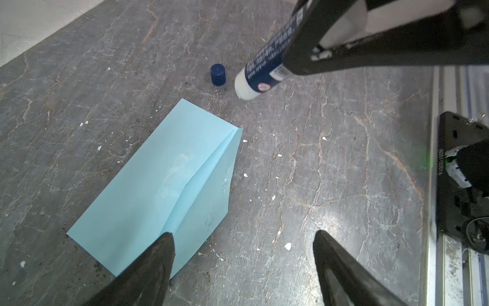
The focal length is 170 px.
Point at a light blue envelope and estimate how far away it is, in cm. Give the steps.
Pixel: (167, 192)
Edges: (129, 160), (212, 231)
Size in pixels = sqrt((212 - 129)^2 + (231 - 160)^2) = 109 px
Actual size ≈ 15.0 cm
Distance = focal length * actual size / size in pixels = 170 * 15.0 / 109 = 23.4 cm
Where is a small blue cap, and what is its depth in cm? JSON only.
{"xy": [218, 70], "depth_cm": 28.7}
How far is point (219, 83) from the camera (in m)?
0.300
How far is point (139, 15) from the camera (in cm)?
37.7
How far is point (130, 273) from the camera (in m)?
0.066
